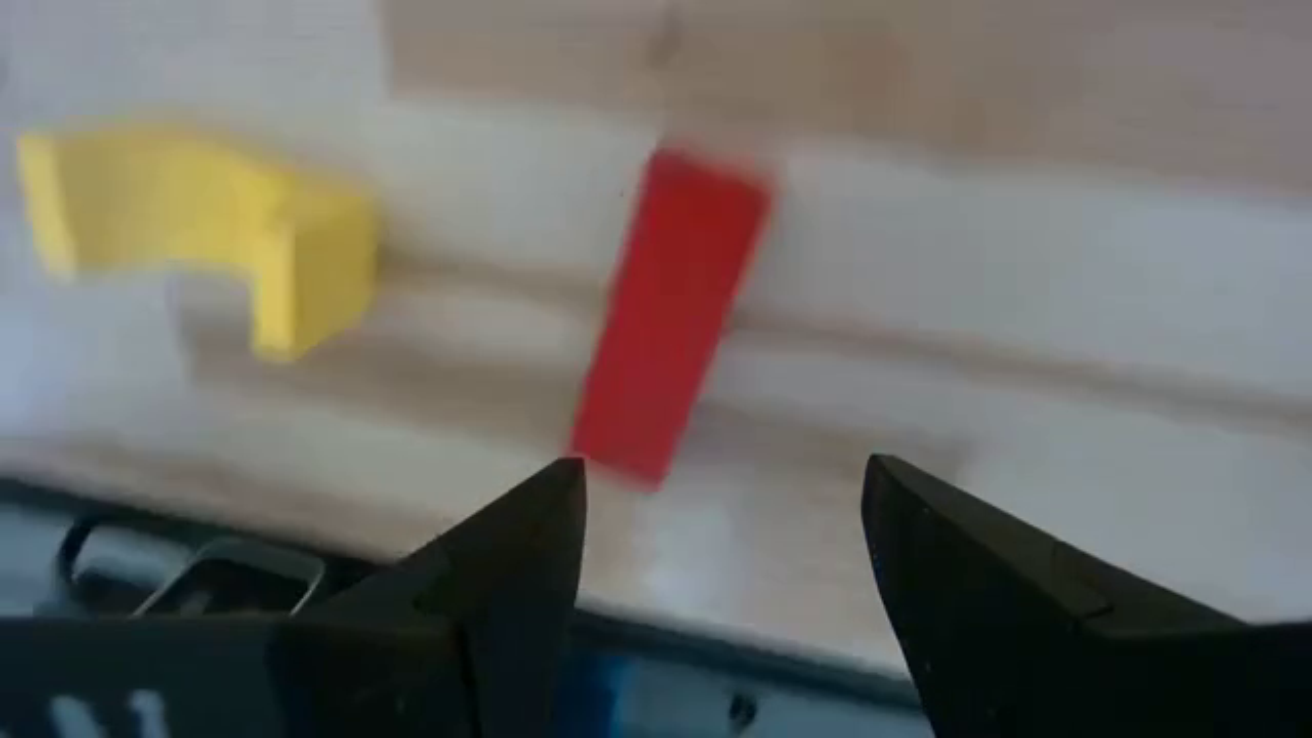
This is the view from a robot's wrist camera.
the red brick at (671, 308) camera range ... 13.8 cm
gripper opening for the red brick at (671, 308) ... 2.4 cm
